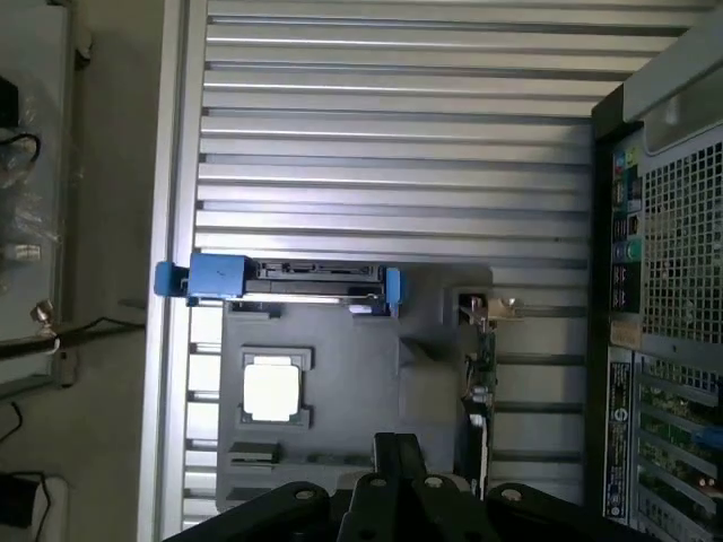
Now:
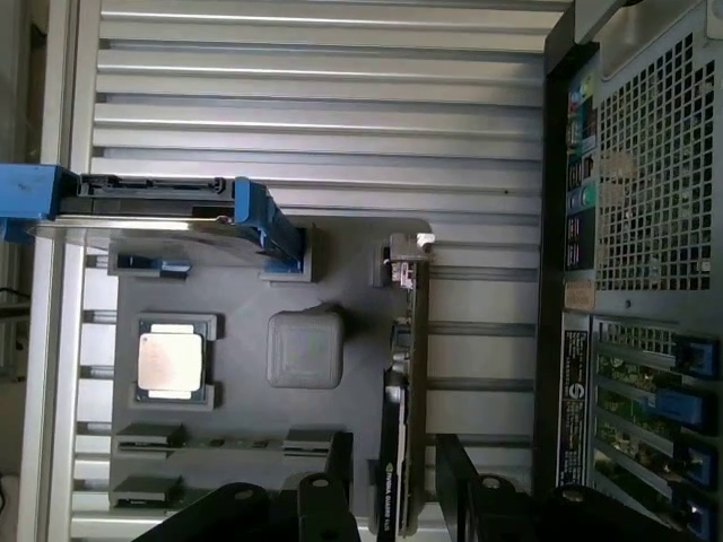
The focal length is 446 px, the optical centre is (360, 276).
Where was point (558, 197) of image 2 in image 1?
[605, 247]
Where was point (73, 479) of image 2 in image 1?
[184, 488]
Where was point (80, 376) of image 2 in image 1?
[188, 400]
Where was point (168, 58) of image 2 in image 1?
[262, 123]
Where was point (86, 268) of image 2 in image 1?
[192, 306]
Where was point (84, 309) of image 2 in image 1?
[190, 342]
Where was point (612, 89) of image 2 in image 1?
[657, 165]
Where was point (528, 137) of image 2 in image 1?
[576, 191]
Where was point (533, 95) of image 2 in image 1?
[581, 154]
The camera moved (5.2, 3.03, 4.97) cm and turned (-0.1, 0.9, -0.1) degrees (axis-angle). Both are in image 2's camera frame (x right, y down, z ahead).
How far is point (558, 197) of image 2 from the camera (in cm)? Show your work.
Match in image 1: (605, 247)
Lens distortion: small
Corrected for the turn = (605, 247) rotated by (0.1, -0.9, 0.1) degrees = (596, 247)
Parallax in y = 247 − 197 = 50 px
Pixels from centre = 247 − 276 = -29 px
Depth = (focal length × move down − pixels from centre × move ahead) / parallax = (446 × 3.03 − (-29) × 4.97) / 50 = (1351.38 − (-144.13)) / 50 = 1495.51 / 50 = 29.9 cm
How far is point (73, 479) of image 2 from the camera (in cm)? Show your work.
Match in image 1: (184, 488)
Lens distortion: small
Corrected for the turn = (184, 488) rotated by (0.1, -0.9, 0.1) degrees = (176, 488)
Parallax in x = 176 − 73 = 103 px
Pixels from centre = 176 − 360 = -184 px
Depth = (focal length × move right − pixels from centre × move ahead) / parallax = (446 × 5.2 − (-184) × 4.97) / 103 = (2319.2 − (-914.48)) / 103 = 3233.68 / 103 = 31.4 cm
